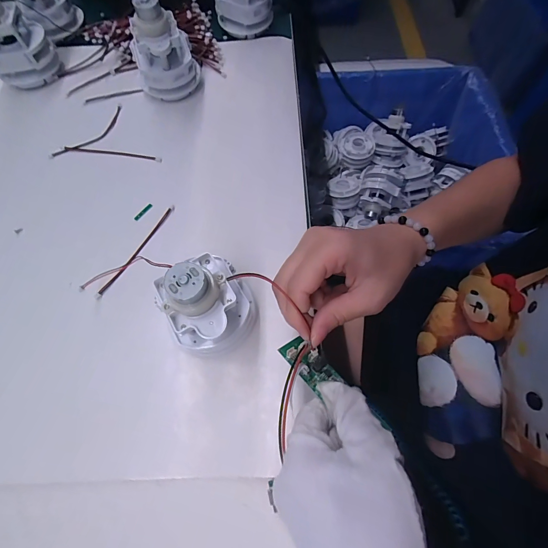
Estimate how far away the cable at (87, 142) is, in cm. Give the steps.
Edges: (51, 157), (121, 106)
Actual size ≈ 9.5 cm
Size in the image = √((121 - 51)² + (157 - 106)²) = 87 px
Focal length ≈ 310 px
Depth = focal length · actual size / size in the image = 310 · 9.5 / 87 = 33.9 cm
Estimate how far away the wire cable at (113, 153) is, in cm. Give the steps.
Edges: (52, 153), (161, 158)
Actual size ≈ 11.5 cm
Size in the image = √((161 - 52)² + (158 - 153)²) = 109 px
Depth = focal length · actual size / size in the image = 310 · 11.5 / 109 = 32.7 cm
